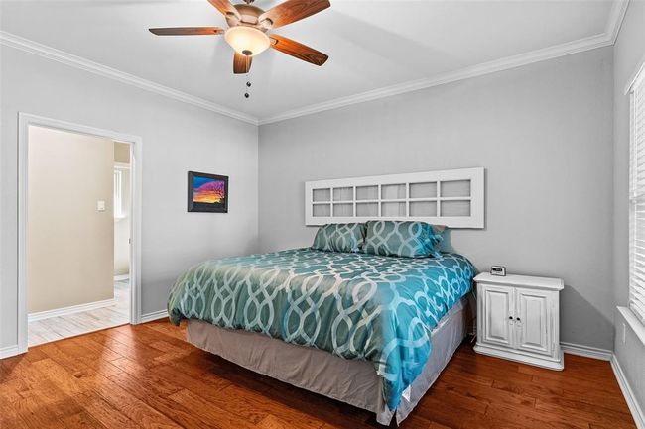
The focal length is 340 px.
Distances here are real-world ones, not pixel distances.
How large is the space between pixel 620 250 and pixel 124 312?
5001 mm

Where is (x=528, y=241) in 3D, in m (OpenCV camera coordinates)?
(1.87, 0.24, 3.12)

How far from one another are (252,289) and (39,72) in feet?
9.06

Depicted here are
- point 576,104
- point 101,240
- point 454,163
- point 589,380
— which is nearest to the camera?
point 589,380

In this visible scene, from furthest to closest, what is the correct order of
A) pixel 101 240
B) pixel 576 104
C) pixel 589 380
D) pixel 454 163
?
pixel 101 240
pixel 454 163
pixel 576 104
pixel 589 380

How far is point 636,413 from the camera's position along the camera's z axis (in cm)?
194

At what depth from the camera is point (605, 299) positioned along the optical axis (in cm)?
280

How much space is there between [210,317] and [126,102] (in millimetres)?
2551

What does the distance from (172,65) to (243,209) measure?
2120 mm

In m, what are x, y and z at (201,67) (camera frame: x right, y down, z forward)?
(-1.21, -1.47, 3.44)

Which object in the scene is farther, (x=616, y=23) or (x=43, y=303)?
(x=43, y=303)

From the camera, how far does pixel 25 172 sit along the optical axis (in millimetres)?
2934

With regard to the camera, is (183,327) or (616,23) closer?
(616,23)

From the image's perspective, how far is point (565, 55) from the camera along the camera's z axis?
2984mm

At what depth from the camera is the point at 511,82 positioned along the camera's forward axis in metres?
3.24

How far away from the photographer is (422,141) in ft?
12.4

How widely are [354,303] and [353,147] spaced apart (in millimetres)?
2727

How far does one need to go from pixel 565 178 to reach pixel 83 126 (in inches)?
174

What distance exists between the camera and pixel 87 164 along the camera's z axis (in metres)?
4.39

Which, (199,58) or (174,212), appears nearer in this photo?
(199,58)

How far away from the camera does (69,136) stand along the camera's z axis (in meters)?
4.20

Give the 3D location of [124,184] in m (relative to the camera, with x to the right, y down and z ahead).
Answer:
(-3.66, -0.55, 6.36)

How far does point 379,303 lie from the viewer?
6.00 ft
